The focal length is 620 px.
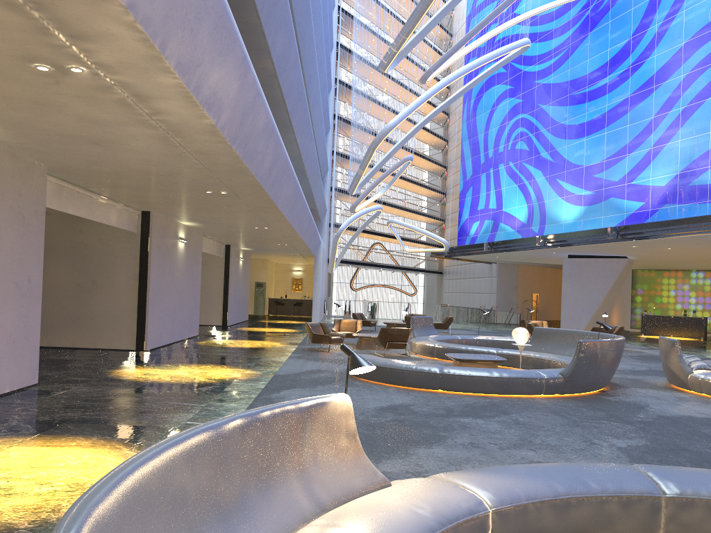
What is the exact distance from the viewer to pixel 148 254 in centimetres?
1510

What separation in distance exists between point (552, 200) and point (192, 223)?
20.3 m

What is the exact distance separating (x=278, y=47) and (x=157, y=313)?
7.62m

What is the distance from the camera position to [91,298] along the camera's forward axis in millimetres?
15066

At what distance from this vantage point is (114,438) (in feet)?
21.3

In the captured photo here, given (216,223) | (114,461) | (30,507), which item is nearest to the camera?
(30,507)

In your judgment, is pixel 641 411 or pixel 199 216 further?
pixel 199 216

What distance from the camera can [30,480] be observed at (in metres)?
5.05

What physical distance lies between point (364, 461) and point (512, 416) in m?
5.17

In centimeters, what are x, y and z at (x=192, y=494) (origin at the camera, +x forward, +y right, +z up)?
(262, -69, -88)

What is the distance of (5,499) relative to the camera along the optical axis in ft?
15.1

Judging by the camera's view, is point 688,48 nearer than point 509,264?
Yes

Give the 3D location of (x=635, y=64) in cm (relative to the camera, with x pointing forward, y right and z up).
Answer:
(2642, 1203, 959)

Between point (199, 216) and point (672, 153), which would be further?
point (672, 153)

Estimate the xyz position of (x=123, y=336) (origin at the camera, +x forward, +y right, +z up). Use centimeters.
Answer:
(1508, -567, -119)

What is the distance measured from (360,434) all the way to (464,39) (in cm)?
1729

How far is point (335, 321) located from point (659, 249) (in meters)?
16.8

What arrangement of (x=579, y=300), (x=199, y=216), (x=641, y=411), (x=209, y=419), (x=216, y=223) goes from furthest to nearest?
(x=579, y=300) → (x=216, y=223) → (x=199, y=216) → (x=641, y=411) → (x=209, y=419)

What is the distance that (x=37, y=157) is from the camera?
9070mm

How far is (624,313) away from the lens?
37.6 metres

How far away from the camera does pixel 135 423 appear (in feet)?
23.8

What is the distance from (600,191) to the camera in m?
28.2

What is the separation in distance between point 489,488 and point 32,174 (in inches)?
329
